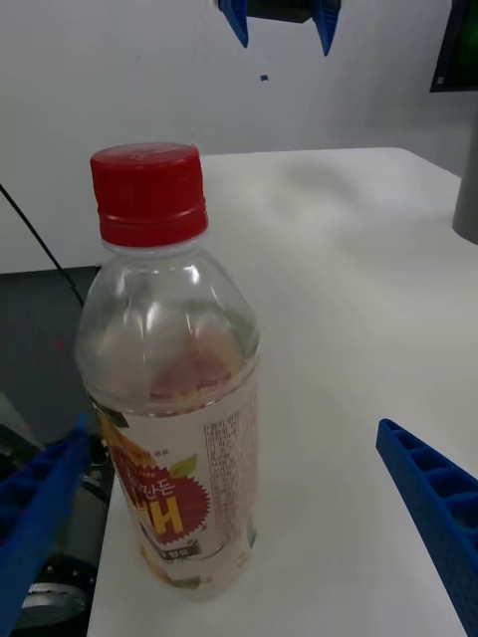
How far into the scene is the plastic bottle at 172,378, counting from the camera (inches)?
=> 4.5
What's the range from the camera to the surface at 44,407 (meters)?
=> 1.317
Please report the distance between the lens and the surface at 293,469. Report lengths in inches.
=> 10.2
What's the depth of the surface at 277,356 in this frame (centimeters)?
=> 35.1
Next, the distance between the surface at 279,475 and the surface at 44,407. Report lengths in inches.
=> 50.1
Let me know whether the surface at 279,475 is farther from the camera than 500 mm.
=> No.
